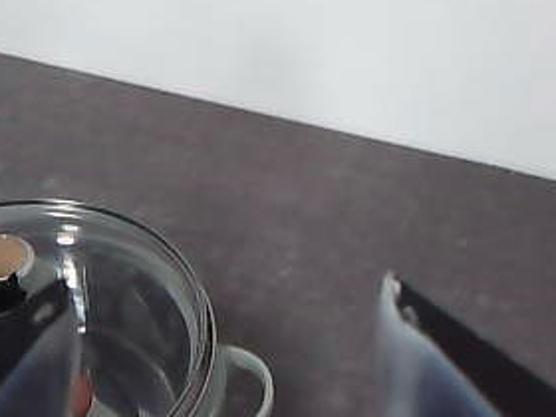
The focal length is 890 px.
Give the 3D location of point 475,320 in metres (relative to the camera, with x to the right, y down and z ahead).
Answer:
(0.159, 0.090, 0.748)

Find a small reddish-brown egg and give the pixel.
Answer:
(82, 398)

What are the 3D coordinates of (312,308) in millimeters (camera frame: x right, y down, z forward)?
(28, 82, 752)

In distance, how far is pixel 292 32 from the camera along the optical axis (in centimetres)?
90.2

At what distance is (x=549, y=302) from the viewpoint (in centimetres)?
76.5

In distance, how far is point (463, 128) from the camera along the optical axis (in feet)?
2.949

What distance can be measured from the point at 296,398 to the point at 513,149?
0.363m

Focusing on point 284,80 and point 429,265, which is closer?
point 429,265

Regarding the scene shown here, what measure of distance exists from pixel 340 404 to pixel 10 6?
612 millimetres

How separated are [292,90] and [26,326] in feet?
2.779

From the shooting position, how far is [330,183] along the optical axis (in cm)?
87.8

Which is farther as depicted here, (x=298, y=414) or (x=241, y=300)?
(x=241, y=300)

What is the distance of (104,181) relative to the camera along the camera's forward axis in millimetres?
868

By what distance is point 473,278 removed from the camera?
78.3 cm

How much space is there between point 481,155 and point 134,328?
445 millimetres

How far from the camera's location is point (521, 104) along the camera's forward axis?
0.862m

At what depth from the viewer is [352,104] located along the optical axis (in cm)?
92.8
